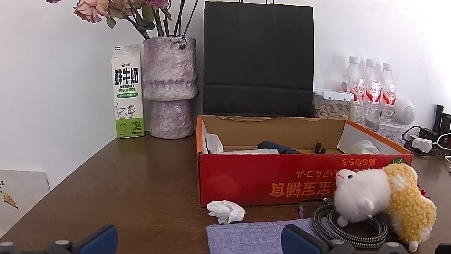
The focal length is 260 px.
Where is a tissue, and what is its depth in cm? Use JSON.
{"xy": [228, 211], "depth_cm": 27.2}
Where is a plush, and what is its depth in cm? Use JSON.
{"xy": [363, 194], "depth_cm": 22.7}
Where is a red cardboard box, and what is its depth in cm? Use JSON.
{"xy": [247, 180], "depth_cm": 30.0}
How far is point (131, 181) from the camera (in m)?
0.396
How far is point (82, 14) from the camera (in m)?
0.409
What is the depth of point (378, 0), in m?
0.513
